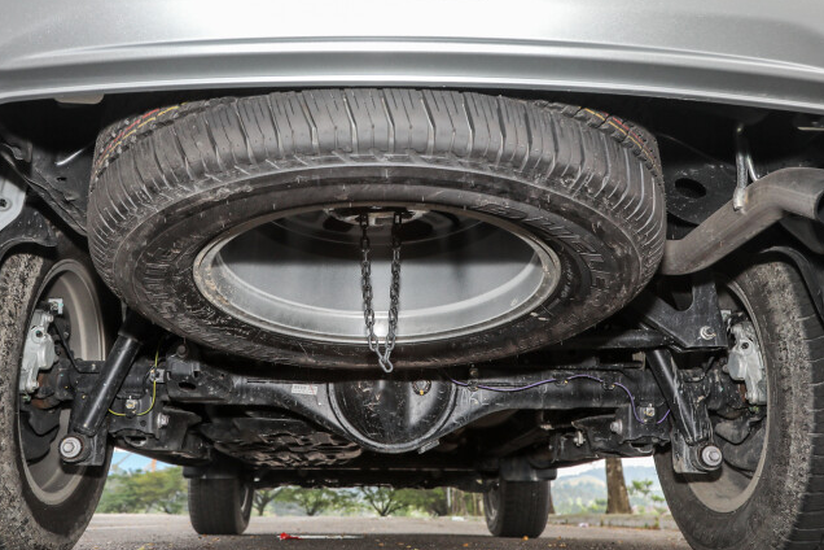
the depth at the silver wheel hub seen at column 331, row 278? Roughly 139.4 cm.
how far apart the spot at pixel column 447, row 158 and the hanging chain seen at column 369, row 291 I'd say 37.9 cm.
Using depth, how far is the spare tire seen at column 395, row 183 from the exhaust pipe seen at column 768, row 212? Best guess: 42.5 cm.
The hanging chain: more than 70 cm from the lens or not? yes
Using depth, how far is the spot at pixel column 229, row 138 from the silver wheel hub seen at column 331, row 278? I'd say 50.8 cm.
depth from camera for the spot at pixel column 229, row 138 About 91.5 cm.
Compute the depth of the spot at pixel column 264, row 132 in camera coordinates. The camera is 90.8 cm from the spot at pixel column 264, row 132.
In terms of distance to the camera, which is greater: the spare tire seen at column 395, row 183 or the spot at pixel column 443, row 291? The spot at pixel column 443, row 291 is more distant.
